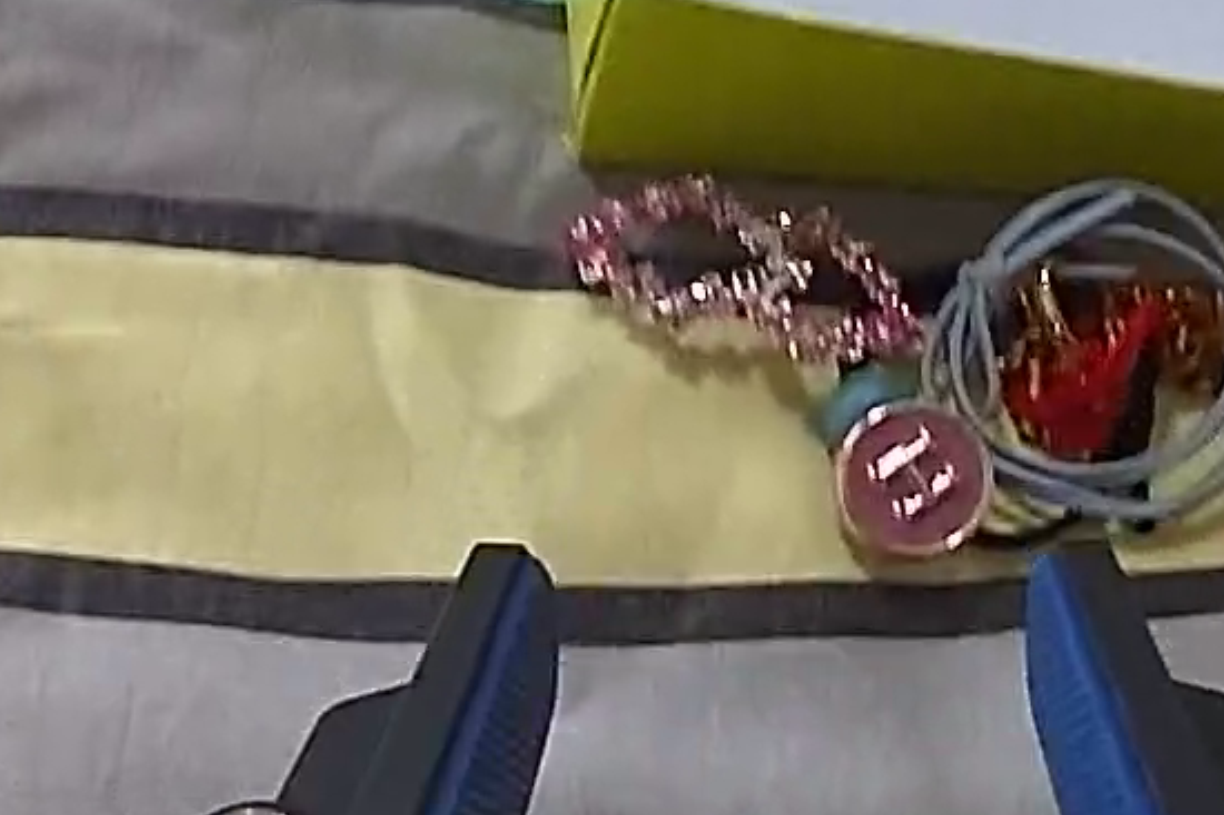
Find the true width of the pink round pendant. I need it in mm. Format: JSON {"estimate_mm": 20}
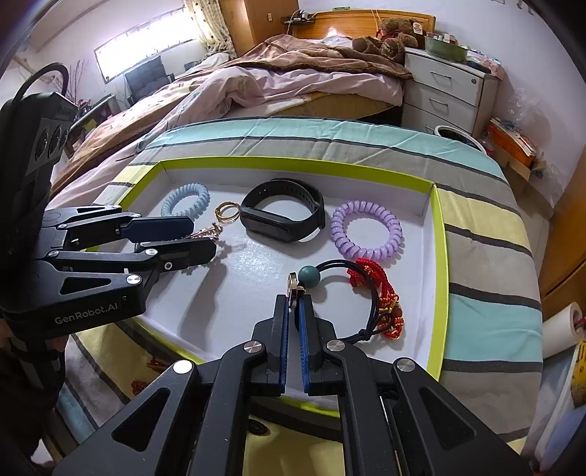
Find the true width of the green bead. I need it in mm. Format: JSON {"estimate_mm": 13}
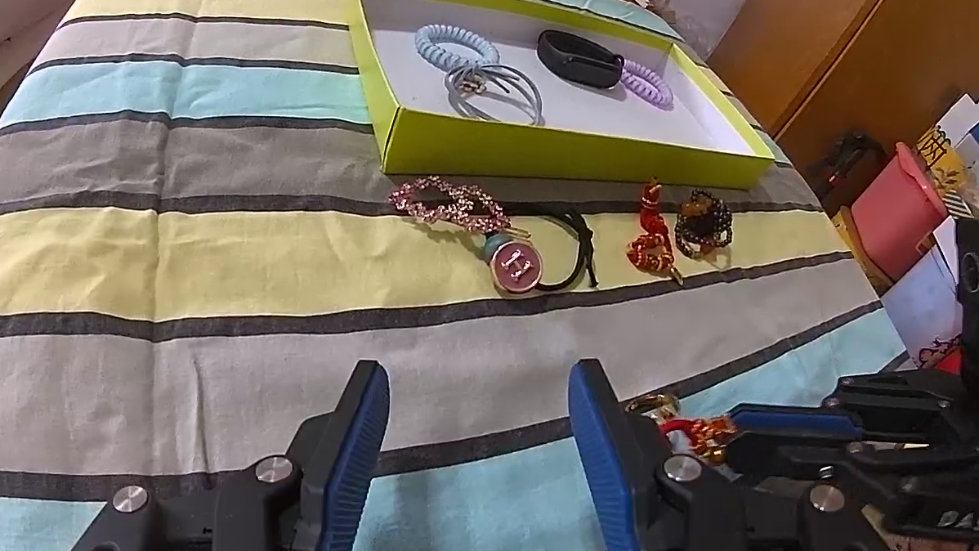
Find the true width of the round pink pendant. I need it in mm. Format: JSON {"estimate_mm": 20}
